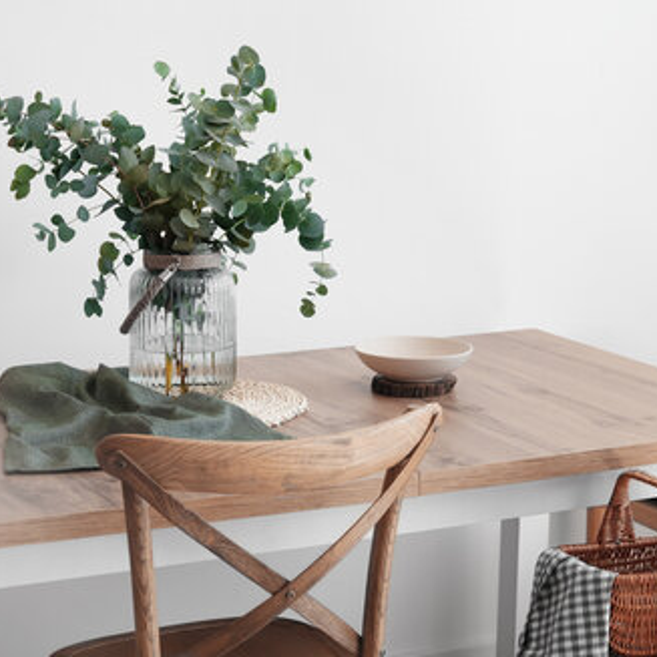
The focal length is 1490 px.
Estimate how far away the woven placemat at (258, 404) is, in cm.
222.9
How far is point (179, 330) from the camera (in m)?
2.205
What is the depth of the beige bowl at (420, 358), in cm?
234.4
